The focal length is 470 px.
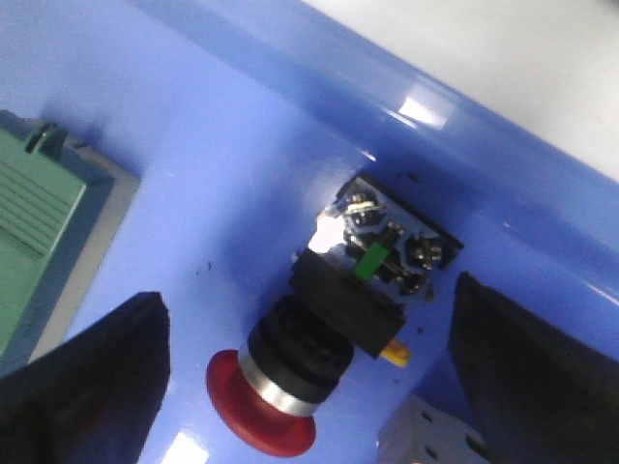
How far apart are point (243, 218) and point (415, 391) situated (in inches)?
3.18

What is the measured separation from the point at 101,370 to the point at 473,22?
5.51 inches

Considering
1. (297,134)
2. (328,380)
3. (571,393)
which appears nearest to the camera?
(571,393)

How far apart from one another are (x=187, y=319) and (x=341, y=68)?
10.3 cm

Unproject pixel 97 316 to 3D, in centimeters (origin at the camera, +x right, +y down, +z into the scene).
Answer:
(-7.9, 3.9, 17.7)

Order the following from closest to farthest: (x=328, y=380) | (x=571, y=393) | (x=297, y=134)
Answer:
(x=571, y=393), (x=328, y=380), (x=297, y=134)

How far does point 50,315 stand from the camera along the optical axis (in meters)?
0.163

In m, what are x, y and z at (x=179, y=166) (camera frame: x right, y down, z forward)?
(-0.046, -0.015, 0.166)

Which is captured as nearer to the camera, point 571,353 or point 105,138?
point 571,353

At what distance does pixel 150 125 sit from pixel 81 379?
11.0 centimetres

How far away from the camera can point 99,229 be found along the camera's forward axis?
0.528 ft

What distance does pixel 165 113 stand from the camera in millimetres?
165

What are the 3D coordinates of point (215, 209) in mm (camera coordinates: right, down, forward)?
(-33, 0, 165)

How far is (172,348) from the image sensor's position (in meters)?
0.173

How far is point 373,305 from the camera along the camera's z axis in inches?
5.02

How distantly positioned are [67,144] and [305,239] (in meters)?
0.085

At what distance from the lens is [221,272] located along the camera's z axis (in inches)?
6.57

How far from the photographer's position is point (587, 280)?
14.4cm

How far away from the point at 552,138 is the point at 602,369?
9.1 cm

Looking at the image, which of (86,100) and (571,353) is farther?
(86,100)

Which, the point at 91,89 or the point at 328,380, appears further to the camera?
the point at 91,89

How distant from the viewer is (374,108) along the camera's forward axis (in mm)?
128

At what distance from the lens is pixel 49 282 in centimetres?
15.2
